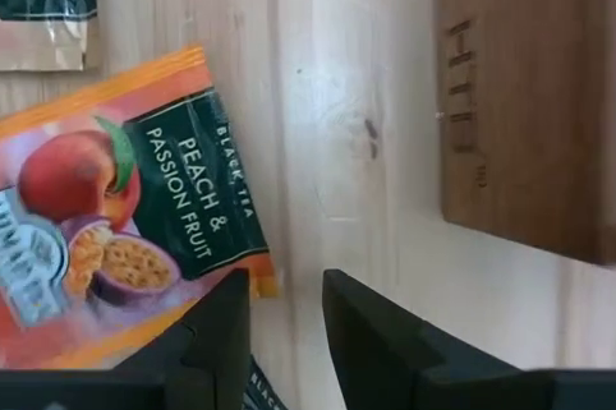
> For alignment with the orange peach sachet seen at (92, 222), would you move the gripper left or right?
left
